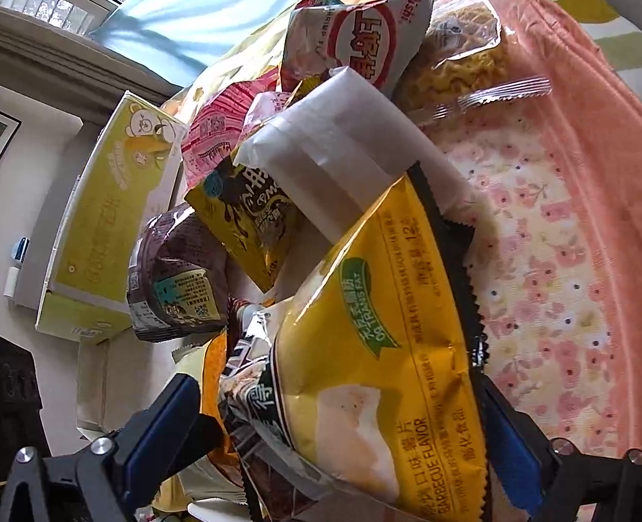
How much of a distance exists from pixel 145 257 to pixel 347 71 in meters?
0.184

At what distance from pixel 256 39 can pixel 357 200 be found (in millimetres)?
1165

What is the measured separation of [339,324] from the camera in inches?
3.19

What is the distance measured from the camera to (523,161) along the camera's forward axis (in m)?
0.139

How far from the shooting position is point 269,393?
78mm

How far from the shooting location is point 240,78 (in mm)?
938

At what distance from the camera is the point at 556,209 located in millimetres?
121

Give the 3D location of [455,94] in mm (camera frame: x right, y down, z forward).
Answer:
(80, -103, 162)

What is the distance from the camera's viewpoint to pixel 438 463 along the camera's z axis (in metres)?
0.063

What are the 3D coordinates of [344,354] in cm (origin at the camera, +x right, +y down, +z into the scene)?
(0.6, 2.4, 7.9)

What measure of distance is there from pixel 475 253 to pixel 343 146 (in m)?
0.081

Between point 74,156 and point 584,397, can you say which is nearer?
point 584,397

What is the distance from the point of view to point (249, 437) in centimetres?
9.3

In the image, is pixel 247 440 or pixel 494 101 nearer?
pixel 247 440

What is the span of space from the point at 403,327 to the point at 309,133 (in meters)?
0.100

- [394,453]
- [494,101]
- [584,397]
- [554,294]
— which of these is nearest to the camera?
[394,453]

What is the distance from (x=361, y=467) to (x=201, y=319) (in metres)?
0.172

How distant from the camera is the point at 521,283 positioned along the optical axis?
12.3 centimetres

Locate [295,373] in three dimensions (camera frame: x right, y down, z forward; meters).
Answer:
(-0.007, 0.029, 0.079)

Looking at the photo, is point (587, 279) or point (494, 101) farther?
point (494, 101)

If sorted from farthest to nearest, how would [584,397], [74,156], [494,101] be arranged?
[74,156]
[494,101]
[584,397]

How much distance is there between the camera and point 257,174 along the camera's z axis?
0.176 meters

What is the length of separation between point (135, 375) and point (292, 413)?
13.53 inches
